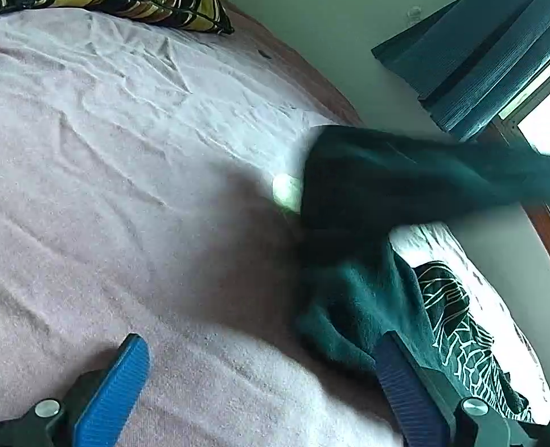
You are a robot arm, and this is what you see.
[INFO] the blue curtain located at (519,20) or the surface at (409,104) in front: blue curtain located at (519,20)
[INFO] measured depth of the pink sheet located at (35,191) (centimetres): 12
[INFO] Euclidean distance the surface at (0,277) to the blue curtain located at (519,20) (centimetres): 86
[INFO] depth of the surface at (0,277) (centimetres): 9
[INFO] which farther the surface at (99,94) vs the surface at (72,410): surface at (99,94)
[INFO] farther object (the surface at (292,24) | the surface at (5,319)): surface at (292,24)
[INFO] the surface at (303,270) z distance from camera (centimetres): 22
